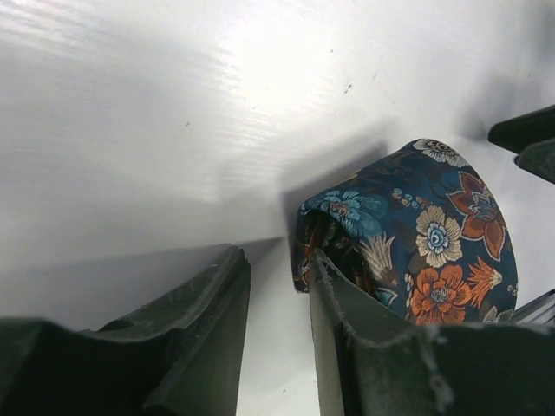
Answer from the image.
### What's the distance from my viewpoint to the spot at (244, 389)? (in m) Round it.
0.18 m

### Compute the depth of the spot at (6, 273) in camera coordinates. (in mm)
103 mm

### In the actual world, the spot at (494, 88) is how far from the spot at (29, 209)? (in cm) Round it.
28 cm

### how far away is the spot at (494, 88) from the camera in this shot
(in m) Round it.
0.26 m

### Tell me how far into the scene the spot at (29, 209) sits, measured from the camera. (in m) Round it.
0.10 m

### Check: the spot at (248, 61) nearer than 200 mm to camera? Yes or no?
yes

